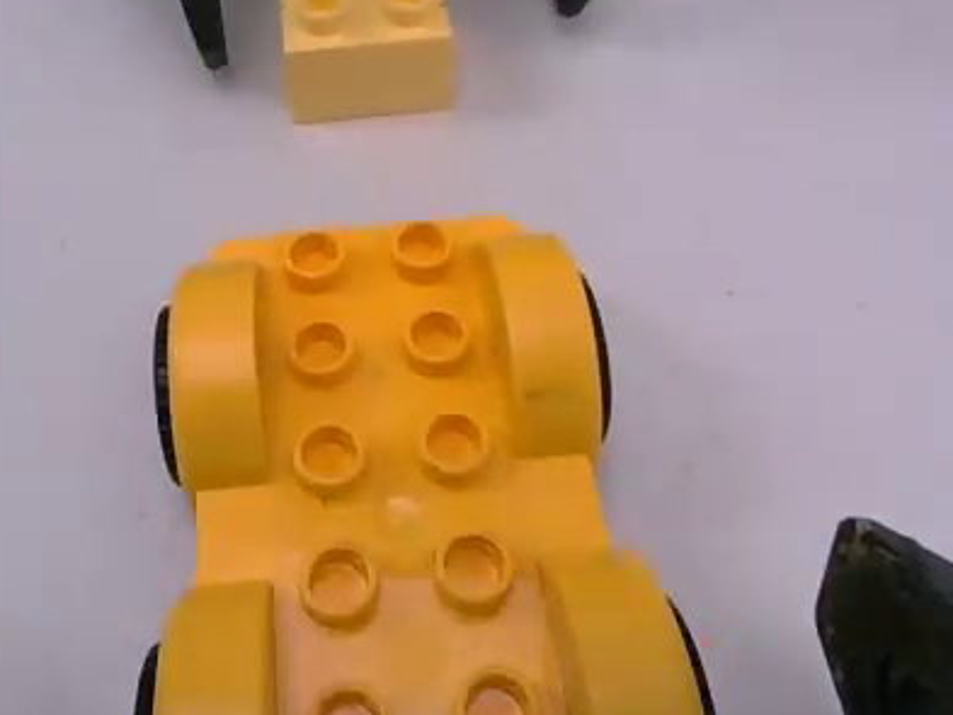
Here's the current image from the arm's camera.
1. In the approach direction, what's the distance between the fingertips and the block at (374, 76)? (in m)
0.109 m
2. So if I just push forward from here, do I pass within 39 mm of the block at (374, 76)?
yes
